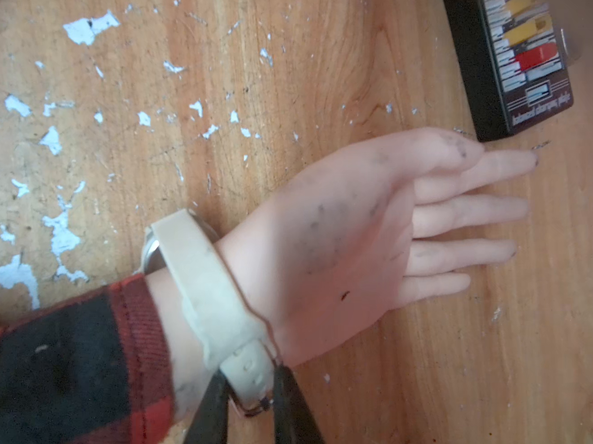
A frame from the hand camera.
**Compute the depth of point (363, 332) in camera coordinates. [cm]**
17.2 centimetres

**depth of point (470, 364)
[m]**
0.211 metres

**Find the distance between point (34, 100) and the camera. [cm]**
9.9 centimetres

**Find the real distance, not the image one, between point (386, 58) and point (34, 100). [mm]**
173 millimetres

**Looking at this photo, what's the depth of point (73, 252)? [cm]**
10.6 centimetres

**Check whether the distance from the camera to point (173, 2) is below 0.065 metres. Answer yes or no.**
no

